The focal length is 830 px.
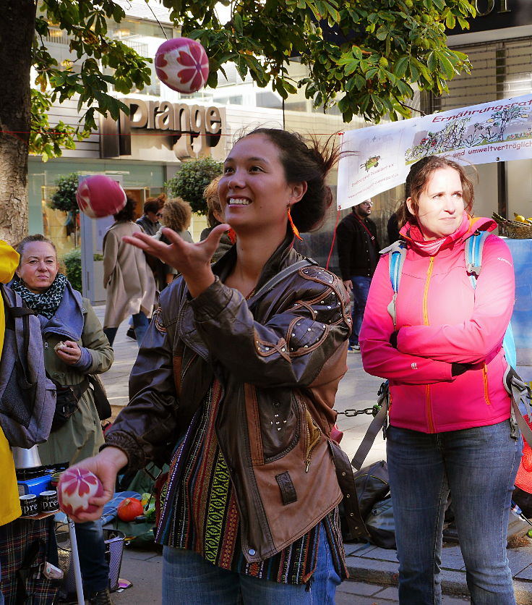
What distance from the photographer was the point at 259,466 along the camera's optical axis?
1.93m

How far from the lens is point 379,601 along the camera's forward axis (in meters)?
4.21

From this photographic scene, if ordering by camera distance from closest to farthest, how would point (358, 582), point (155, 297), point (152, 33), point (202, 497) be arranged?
point (202, 497) < point (358, 582) < point (155, 297) < point (152, 33)

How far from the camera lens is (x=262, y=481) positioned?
6.33ft

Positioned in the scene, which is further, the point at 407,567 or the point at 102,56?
the point at 102,56

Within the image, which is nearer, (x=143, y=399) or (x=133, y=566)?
(x=143, y=399)

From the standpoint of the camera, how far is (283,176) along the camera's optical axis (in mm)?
2154

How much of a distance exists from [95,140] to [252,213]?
72.3 feet

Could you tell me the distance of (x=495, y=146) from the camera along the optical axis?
477 cm

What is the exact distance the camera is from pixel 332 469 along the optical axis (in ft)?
6.88

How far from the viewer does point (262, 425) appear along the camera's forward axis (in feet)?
6.38

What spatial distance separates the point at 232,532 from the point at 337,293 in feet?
2.08

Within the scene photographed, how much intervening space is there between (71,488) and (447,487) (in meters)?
1.68

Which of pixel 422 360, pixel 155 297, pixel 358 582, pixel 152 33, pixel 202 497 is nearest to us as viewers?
pixel 202 497

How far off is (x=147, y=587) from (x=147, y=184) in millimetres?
21704

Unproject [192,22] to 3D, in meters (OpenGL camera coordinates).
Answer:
(-0.62, 2.37, -7.04)

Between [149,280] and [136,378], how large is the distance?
25.5 feet

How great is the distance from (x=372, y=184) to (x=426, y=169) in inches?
85.4

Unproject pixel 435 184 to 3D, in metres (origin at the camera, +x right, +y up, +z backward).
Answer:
(0.64, 0.45, -3.12)

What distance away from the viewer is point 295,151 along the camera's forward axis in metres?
2.21

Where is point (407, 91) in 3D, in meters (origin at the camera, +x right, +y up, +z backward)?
(1.11, 1.66, -6.53)

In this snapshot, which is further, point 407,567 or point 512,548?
point 512,548

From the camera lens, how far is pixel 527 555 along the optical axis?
444 centimetres
